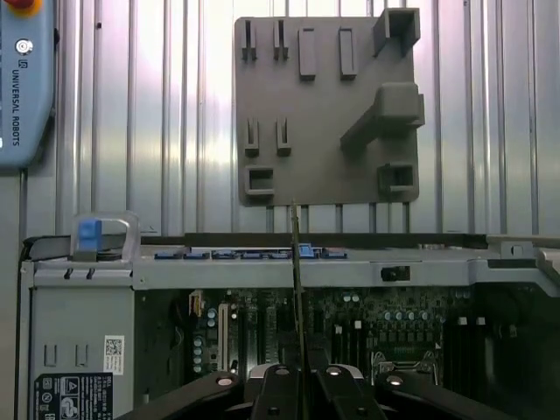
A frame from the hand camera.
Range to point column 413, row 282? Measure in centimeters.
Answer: About 23.0 cm from the camera.
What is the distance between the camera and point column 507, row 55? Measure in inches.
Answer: I'd say 16.3 in.
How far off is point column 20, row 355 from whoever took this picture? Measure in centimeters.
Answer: Its depth is about 21.9 cm.
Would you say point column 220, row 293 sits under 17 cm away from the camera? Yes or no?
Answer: No
